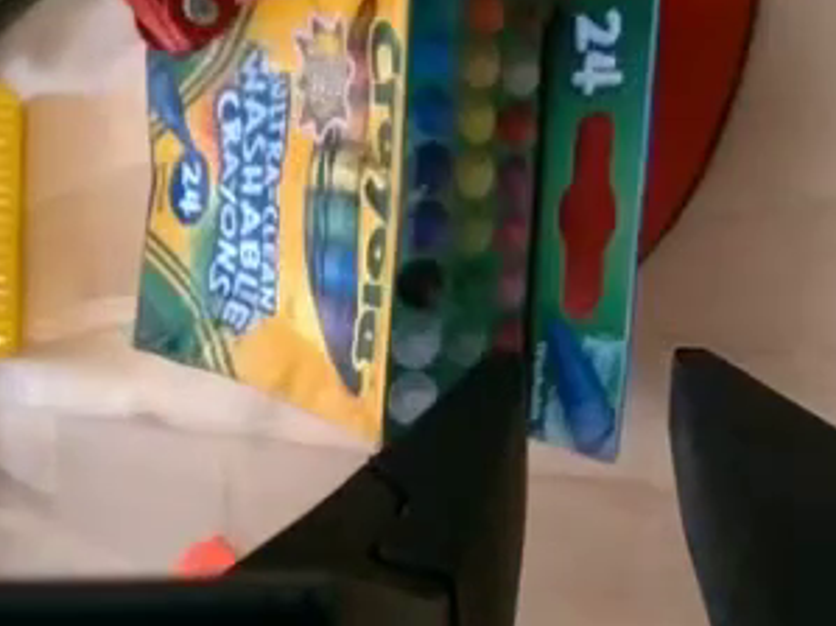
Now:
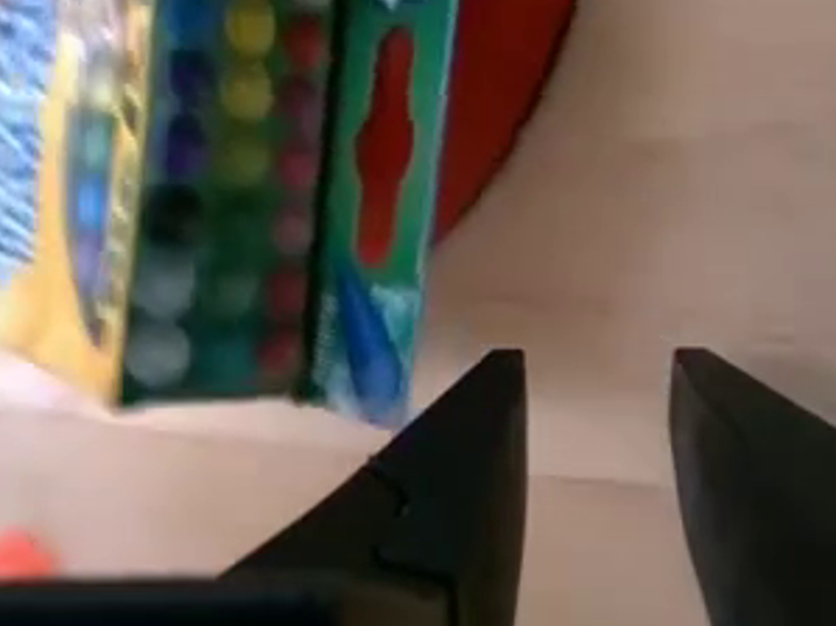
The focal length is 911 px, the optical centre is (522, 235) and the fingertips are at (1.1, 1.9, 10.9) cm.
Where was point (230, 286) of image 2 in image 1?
[467, 340]
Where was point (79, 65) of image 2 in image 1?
[314, 148]
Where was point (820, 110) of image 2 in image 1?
out of view
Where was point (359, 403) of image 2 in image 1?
[573, 437]
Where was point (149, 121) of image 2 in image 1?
[401, 207]
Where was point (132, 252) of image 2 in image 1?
[388, 315]
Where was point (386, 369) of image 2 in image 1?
[598, 409]
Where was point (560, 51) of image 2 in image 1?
[728, 118]
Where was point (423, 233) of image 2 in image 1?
[628, 293]
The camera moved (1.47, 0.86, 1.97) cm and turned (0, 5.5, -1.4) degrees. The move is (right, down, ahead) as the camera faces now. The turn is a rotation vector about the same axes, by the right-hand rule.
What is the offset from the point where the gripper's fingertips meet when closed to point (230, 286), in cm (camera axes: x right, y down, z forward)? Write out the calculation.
In image 1: (467, 340)
Lens distortion: small
With the camera's turn undone = (467, 340) rotated by (0, -5.5, 1.4) degrees = (376, 339)
Parallax in x = 376 - 230 = 146 px
Pixels from centre = 376 - 522 = -146 px
Depth = (focal length * move right - pixels from centre * move ahead) / parallax = (911 * 1.47 - (-146) * 1.97) / 146 = (1339.17 - (-287.62)) / 146 = 1626.79 / 146 = 11.1 cm
Right of the camera = (x - centre x) * depth / focal length = (230 - 522) * 11.1 / 911 = -3.6 cm
Down from the camera = (y - centre y) * depth / focal length = (286 - 235) * 11.1 / 911 = 0.6 cm
From the fingertips = (right, down, depth) - fingertips = (-3.6, 0.6, 11.1) - (1.1, 1.9, 10.9) = (-4.7, -1.3, 0.2) cm
If I closed now, would that point be between the fingertips? maybe
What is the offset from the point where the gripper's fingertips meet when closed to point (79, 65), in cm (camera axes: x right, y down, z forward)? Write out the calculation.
In image 1: (314, 148)
Lens distortion: small
With the camera's turn undone = (314, 148) rotated by (0, -5.5, 1.4) degrees = (222, 139)
Parallax in x = 222 - 79 = 143 px
Pixels from centre = 222 - 522 = -300 px
Depth = (focal length * move right - pixels from centre * move ahead) / parallax = (911 * 1.47 - (-300) * 1.97) / 143 = (1339.17 - (-591)) / 143 = 1930.17 / 143 = 13.5 cm
Right of the camera = (x - centre x) * depth / focal length = (79 - 522) * 13.5 / 911 = -6.6 cm
Down from the camera = (y - centre y) * depth / focal length = (65 - 235) * 13.5 / 911 = -2.5 cm
From the fingertips = (right, down, depth) - fingertips = (-6.6, -2.5, 13.5) - (1.1, 1.9, 10.9) = (-7.7, -4.4, 2.6) cm
If I closed now, would that point be between the fingertips? no
